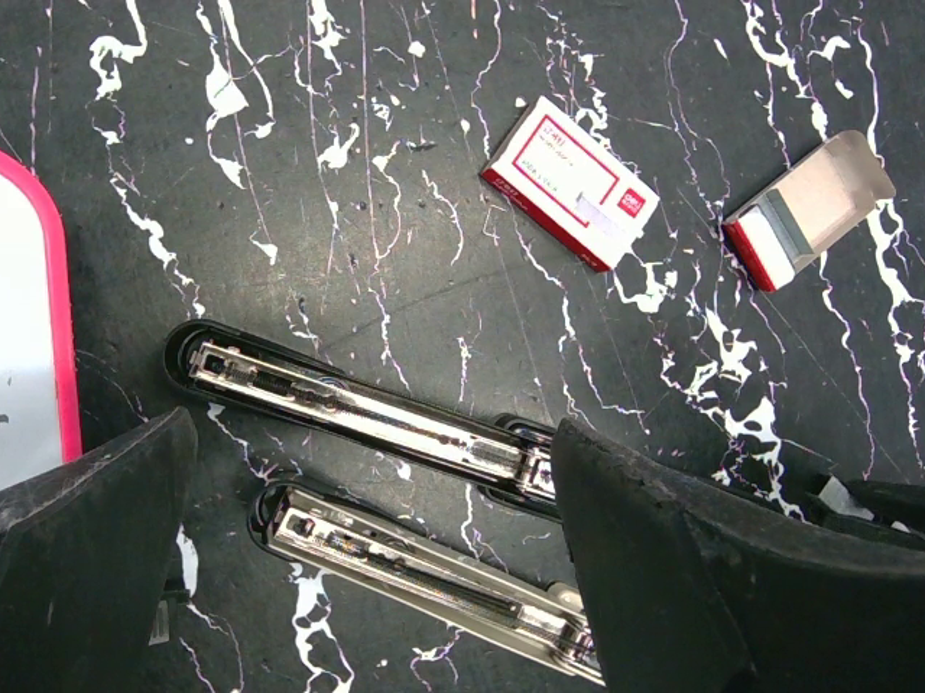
- From the tips of the fingers, how far forward along the approach axis is the red-and-white box located at (552, 169)? A rough figure will do. Say it as you would aloud.
- Fourteen centimetres.
- Q: lateral offset of the red-and-white box located at (552, 169) from the end effector's fingertips. A rough figure will do. Say it as you would aloud.
- Seven centimetres right.
